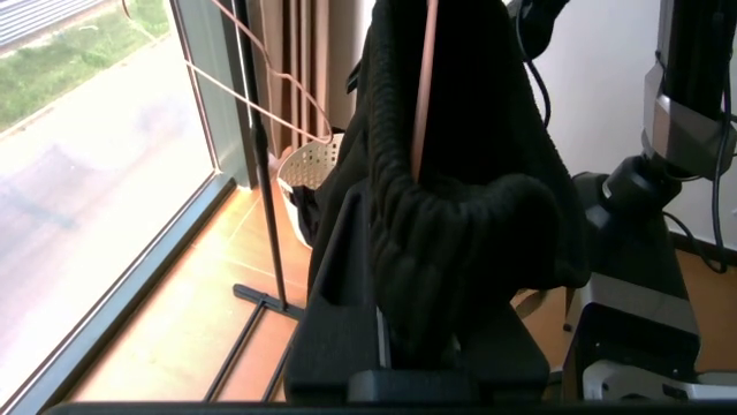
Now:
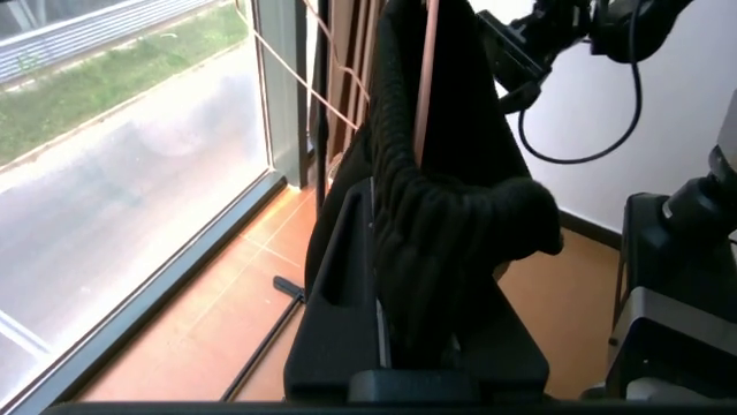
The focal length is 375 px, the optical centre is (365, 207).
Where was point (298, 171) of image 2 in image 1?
[246, 170]
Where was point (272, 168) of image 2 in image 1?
[218, 171]
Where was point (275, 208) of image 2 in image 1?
[227, 212]
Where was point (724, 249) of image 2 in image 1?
[658, 222]
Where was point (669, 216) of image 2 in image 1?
[609, 195]
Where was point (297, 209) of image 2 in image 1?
[250, 211]
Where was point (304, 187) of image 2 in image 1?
[255, 187]
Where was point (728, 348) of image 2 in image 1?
[666, 321]
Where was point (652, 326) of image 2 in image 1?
[601, 310]
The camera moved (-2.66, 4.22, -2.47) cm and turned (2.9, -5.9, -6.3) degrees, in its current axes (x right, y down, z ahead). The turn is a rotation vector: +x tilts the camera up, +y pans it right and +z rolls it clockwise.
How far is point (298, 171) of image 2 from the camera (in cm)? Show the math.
Same point in image 1: (246, 170)
Lens distortion: small
With the camera's turn undone = (246, 170) rotated by (-2.9, 5.9, 6.3) degrees = (291, 179)
Parallax in y = 179 − 171 = 8 px, too small to triangulate
Depth ≈ 172.5 cm
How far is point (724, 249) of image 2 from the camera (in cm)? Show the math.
Same point in image 1: (658, 222)
Lens distortion: small
With the camera's turn undone = (658, 222) rotated by (-2.9, 5.9, 6.3) degrees = (723, 281)
Parallax in y = 281 − 249 = 32 px
Pixels from centre = 281 − 207 = 74 px
Depth = (focal length × move down − pixels from centre × move ahead) ÷ parallax = (375 × 4.22 − 74 × (-2.47)) ÷ 32 = (1582.5 − (-182.78)) ÷ 32 = 1765.28 ÷ 32 = 55.2 cm
